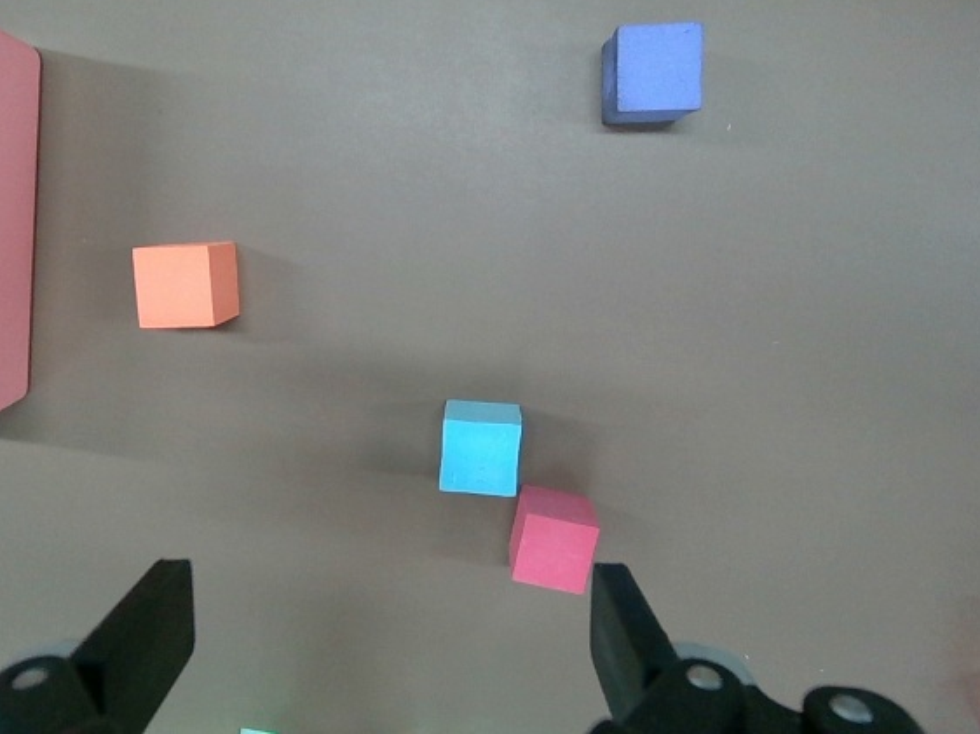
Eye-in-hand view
(1) How big is the sideways gap from the hand to the red block @ (555, 537), and which way, in m?
Solution: 0.102 meters to the right.
(2) Estimate the distance between the camera and the red block @ (555, 537). Report lengths in m.
Solution: I'd say 0.529 meters.
